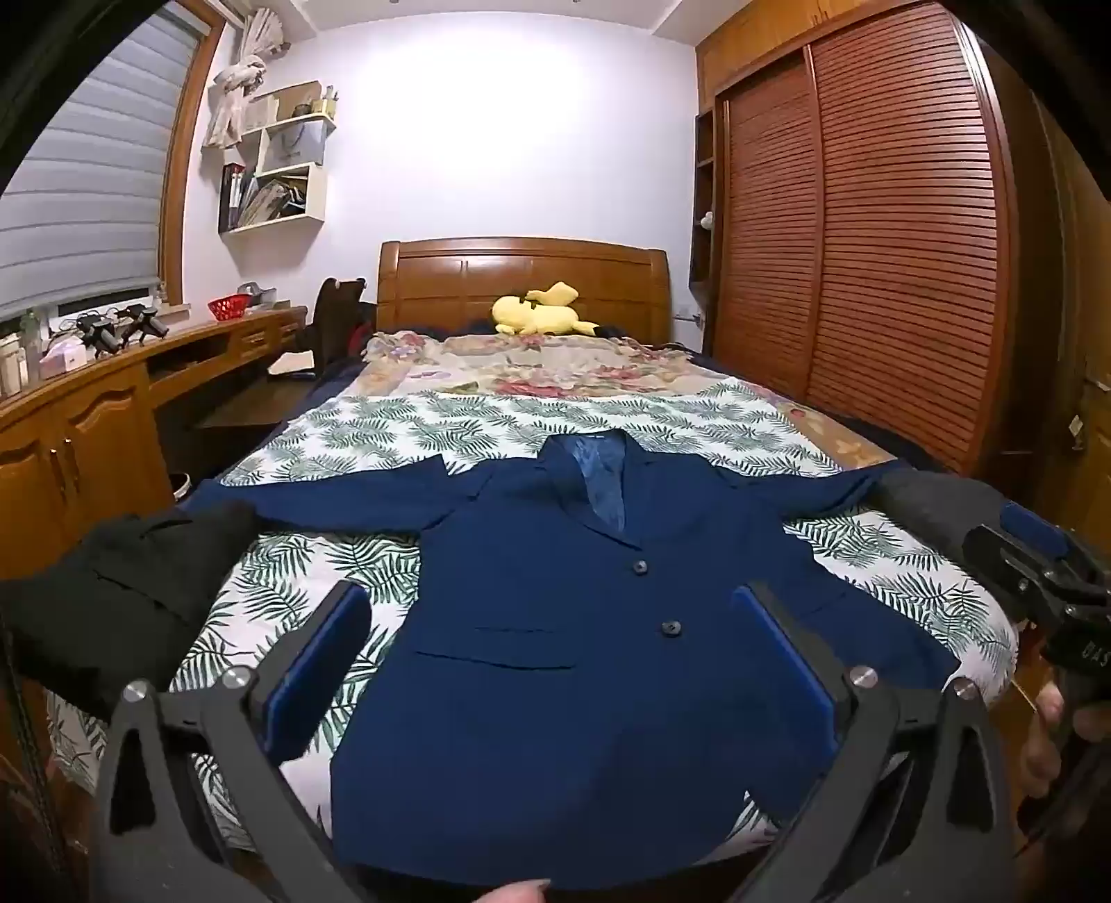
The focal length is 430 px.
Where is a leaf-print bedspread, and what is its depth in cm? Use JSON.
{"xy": [287, 572], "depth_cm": 41.3}
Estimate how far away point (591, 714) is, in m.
0.269
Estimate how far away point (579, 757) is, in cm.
23.3
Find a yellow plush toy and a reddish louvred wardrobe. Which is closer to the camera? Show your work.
Yellow plush toy: pixel (514, 318), depth ≈ 181.7 cm
Reddish louvred wardrobe: pixel (869, 299), depth ≈ 88.8 cm
Comparison: 88.8 < 181.7
Closer: reddish louvred wardrobe
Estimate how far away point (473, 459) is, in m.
0.749
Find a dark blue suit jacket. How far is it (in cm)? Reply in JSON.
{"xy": [534, 728], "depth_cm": 25.5}
